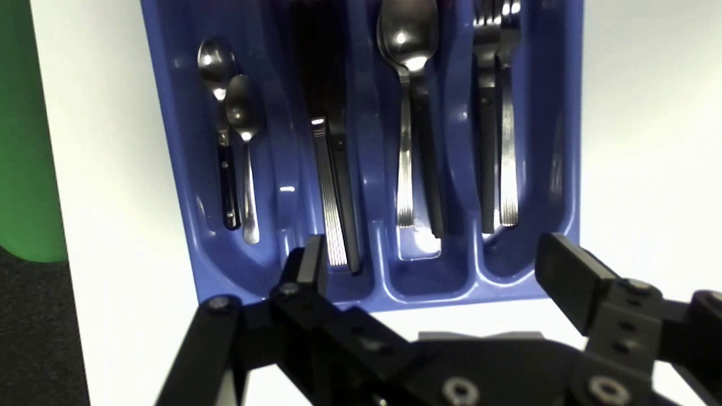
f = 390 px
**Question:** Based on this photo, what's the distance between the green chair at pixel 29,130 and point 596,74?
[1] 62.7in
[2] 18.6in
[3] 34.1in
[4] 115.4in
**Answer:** 2

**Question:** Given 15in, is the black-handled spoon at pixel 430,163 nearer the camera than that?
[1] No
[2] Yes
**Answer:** 2

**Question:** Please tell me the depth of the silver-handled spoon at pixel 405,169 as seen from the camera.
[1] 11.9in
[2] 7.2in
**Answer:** 1

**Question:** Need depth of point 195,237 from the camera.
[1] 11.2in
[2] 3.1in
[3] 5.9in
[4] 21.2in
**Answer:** 1

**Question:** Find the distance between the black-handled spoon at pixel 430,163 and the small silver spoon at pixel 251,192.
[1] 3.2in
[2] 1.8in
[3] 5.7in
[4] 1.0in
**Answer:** 3

